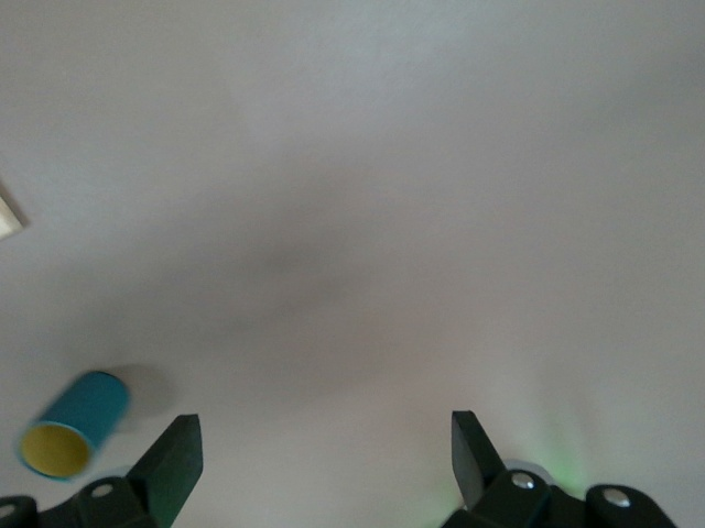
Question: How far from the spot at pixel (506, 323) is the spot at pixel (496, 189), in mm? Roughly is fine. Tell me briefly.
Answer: Roughly 173 millimetres in a straight line.

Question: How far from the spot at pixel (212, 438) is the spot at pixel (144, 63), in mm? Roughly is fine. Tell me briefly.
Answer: Roughly 464 millimetres in a straight line.

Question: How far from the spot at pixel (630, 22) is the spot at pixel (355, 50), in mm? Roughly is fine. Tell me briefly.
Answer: Roughly 277 millimetres in a straight line.

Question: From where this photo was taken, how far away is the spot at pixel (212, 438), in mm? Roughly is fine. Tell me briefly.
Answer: 577 millimetres or so.

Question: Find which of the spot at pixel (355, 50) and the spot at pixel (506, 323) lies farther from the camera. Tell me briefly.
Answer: The farther one is the spot at pixel (506, 323).

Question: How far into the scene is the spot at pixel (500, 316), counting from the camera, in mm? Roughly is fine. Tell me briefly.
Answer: It's roughly 533 millimetres from the lens.

